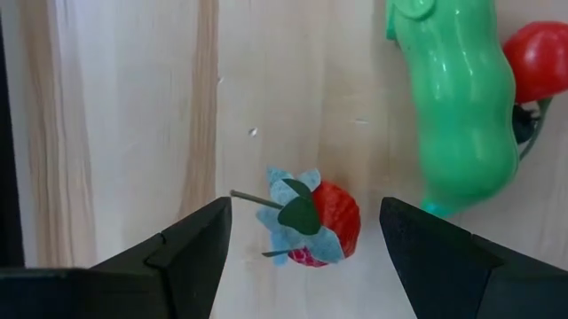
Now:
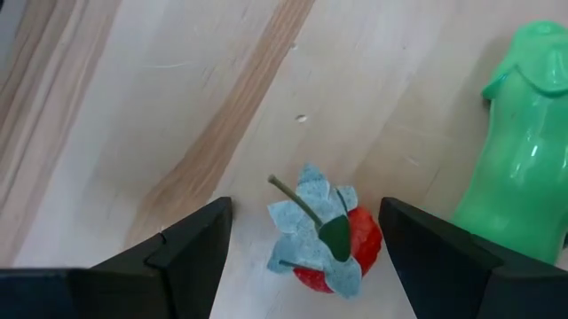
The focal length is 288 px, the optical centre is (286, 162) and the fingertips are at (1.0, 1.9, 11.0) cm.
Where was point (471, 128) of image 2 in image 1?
[398, 70]
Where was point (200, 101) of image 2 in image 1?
[171, 156]
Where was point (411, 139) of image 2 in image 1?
[350, 105]
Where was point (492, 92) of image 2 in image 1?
[392, 33]
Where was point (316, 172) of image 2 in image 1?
[278, 170]
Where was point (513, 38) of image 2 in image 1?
out of view
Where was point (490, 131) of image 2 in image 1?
[408, 66]
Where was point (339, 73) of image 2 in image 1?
[265, 81]
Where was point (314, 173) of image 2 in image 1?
[277, 172]
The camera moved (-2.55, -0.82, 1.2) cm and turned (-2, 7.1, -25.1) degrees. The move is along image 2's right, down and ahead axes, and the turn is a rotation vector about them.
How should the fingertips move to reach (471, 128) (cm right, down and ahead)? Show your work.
Same point in image 1: (398, 70)
Lens distortion: small
Without the rotation = (398, 70) rotated by (2, -7.1, 25.1) degrees = (389, 110)
Parallax in x = 389 - 471 = -82 px
Pixels from centre = 389 - 286 = 103 px
Depth = (focal length * move right - pixels from centre * move ahead) / parallax = (288 * (-2.55) - 103 * 1.2) / (-82) = (-734.4 - 123.6) / (-82) = -858 / (-82) = 10.5 cm
Right of the camera = (x - centre x) * depth / focal length = (471 - 286) * 10.5 / 288 = 6.7 cm
Down from the camera = (y - centre y) * depth / focal length = (128 - 162) * 10.5 / 288 = -1.2 cm
Offset = (right, down, depth) - fingertips = (6.7, -1.2, 10.5) - (1.0, 1.9, 11.0) = (5.7, -3.1, -0.5) cm
If I closed now, would that point be between the fingertips? no
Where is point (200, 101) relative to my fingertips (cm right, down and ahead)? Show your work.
Same point in image 1: (171, 156)
Lens distortion: small
Without the rotation = (171, 156) rotated by (2, -7.1, 25.1) degrees = (145, 86)
Parallax in x = 145 - 200 = -55 px
Pixels from centre = 145 - 286 = -141 px
Depth = (focal length * move right - pixels from centre * move ahead) / parallax = (288 * (-2.55) - (-141) * 1.2) / (-55) = (-734.4 - (-169.2)) / (-55) = -565.2 / (-55) = 10.3 cm
Right of the camera = (x - centre x) * depth / focal length = (200 - 286) * 10.3 / 288 = -3.1 cm
Down from the camera = (y - centre y) * depth / focal length = (101 - 162) * 10.3 / 288 = -2.2 cm
Offset = (right, down, depth) - fingertips = (-3.1, -2.2, 10.3) - (1.0, 1.9, 11.0) = (-4.1, -4.1, -0.7) cm
If I closed now, would that point be between the fingertips? no
